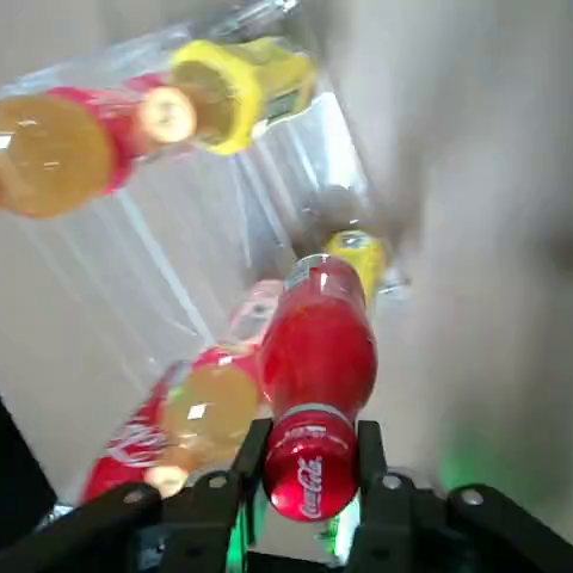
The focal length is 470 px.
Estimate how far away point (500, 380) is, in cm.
56.0
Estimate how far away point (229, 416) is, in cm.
31.9
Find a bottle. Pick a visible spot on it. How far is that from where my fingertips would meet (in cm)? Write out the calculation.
Where the fingertips would meet: at (317, 443), depth ≈ 15.6 cm
Bottle: at (318, 351), depth ≈ 17.9 cm
Forward = object depth - fingertip depth = 17.9 - 15.6 = 2.3 cm
Right of the fingertips ≈ -0.1 cm
Down from the fingertips ≈ -2.8 cm
Straight-line distance = √(forward² + right² + down²) = √(2.3² + (-0.1)² + (-2.8)²) = 3.6 cm
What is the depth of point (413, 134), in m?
0.439
